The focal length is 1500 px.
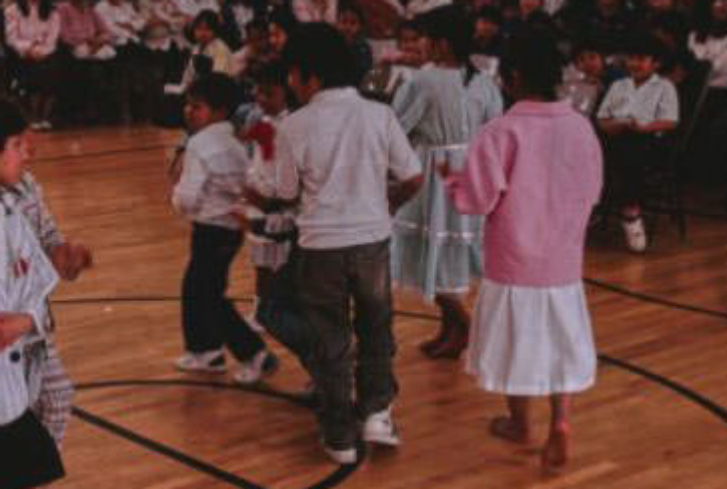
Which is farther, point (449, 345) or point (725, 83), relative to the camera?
point (725, 83)

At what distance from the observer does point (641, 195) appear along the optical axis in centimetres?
756

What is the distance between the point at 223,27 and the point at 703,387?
7062mm

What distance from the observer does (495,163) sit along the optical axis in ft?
14.0

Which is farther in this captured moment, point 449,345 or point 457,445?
point 449,345

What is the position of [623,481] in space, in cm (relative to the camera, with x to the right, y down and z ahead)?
(74, 67, 438)

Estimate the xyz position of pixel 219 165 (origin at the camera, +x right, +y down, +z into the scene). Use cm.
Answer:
(-46, -25, 475)

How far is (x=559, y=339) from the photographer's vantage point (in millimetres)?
4356

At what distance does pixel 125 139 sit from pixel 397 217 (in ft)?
18.9

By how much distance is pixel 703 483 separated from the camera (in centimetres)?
438

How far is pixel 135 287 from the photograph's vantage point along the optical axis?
640cm

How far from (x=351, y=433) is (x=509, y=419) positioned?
0.60 metres

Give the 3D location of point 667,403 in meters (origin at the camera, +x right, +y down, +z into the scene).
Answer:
(1.00, 0.52, 5.09)

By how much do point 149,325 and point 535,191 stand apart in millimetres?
2079

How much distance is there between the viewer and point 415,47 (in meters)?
6.82

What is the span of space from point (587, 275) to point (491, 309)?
8.66 ft

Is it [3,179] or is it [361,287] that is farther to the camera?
[361,287]

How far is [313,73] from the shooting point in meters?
4.19

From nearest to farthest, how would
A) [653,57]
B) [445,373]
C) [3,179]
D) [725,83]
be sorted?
1. [3,179]
2. [445,373]
3. [653,57]
4. [725,83]

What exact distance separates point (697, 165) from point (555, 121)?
5.30 m

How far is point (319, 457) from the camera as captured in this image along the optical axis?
447 cm

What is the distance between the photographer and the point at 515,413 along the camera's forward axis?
4.65m

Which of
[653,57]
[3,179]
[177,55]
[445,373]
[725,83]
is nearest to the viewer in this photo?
[3,179]
